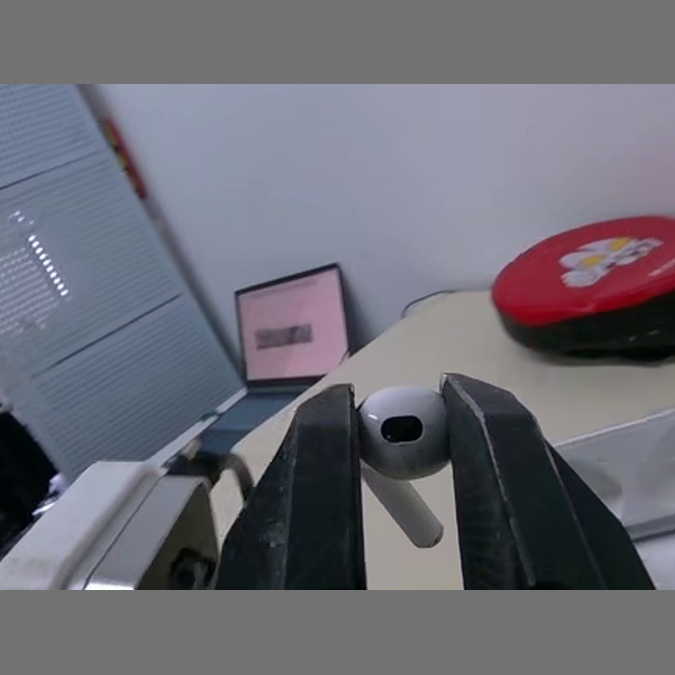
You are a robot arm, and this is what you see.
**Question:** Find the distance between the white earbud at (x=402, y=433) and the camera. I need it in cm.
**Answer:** 9.8

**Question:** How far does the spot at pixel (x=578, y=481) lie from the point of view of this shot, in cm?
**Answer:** 7.1

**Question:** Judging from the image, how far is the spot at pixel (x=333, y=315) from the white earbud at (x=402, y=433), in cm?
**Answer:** 92.5

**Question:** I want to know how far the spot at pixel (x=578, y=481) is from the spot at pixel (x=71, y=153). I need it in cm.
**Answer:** 130.7

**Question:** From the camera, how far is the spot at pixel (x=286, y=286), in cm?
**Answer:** 108.2

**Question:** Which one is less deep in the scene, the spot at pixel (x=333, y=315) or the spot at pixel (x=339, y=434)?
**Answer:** spot at pixel (x=339, y=434)

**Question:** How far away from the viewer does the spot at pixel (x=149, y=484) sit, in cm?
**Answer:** 12.7

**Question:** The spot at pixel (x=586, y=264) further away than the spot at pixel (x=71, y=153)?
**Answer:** No

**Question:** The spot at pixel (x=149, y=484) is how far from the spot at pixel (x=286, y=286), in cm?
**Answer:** 96.5

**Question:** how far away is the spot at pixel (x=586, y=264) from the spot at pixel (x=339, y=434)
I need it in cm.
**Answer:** 54.9

